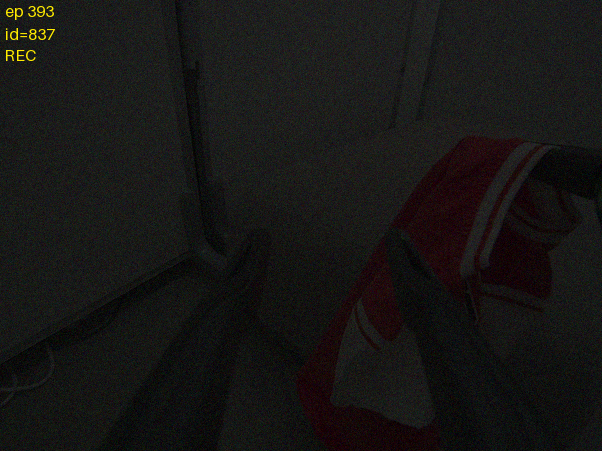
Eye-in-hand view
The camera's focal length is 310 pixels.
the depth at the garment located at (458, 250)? approx. 6.2 in
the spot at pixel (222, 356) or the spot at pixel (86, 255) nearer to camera the spot at pixel (222, 356)
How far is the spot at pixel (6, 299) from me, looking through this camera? approx. 20.5 in
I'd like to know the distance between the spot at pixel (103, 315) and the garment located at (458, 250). approx. 30.5 in
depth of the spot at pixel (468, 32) approx. 43.4 in
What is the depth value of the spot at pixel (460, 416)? approx. 2.0 in
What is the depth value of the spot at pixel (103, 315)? approx. 28.0 in
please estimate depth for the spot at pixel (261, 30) approx. 27.8 in
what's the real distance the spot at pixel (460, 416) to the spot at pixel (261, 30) approx. 32.6 in
